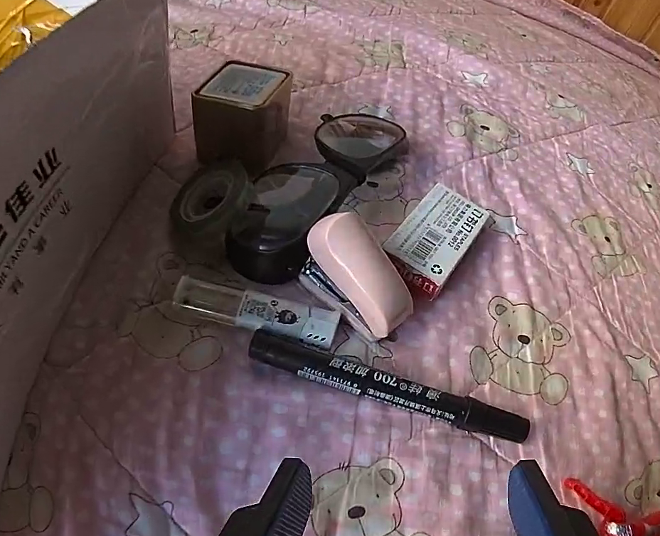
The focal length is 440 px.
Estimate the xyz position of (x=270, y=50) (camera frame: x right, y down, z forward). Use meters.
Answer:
(-0.058, -0.192, 0.350)

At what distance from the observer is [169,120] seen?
0.259 meters

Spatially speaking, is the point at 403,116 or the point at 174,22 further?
the point at 174,22

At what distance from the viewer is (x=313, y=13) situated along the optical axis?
15.84 inches

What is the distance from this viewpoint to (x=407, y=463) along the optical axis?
175mm

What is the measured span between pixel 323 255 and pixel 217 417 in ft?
0.279

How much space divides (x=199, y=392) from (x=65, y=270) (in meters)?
0.094

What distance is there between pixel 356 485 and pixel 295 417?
4.0 cm

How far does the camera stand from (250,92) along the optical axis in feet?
0.767

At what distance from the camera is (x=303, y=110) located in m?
0.304

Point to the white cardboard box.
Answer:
(4, 328)

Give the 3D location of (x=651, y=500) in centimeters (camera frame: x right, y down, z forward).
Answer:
(17.8, 12.4, 16.9)

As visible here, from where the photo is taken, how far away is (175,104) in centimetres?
29.7

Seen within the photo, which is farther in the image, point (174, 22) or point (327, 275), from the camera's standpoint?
point (174, 22)

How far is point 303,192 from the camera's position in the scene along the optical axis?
0.230 metres

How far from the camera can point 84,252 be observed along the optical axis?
0.675ft

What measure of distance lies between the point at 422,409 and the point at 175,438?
11.1 cm

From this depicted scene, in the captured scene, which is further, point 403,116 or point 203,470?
point 403,116
